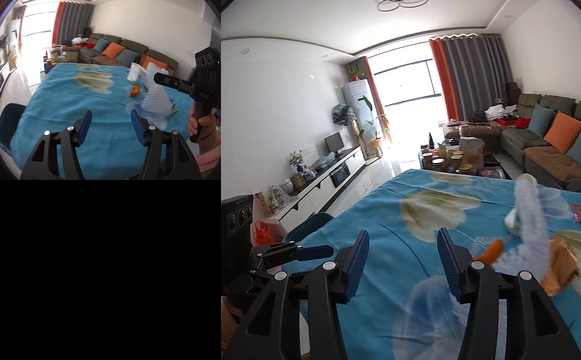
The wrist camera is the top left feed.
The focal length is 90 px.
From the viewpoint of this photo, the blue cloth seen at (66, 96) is 7.3 in away.
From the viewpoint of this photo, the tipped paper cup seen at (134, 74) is 12.2 in away.
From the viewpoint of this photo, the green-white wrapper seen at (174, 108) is 9.8 in away.
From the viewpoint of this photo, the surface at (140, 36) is 61.3 in away.
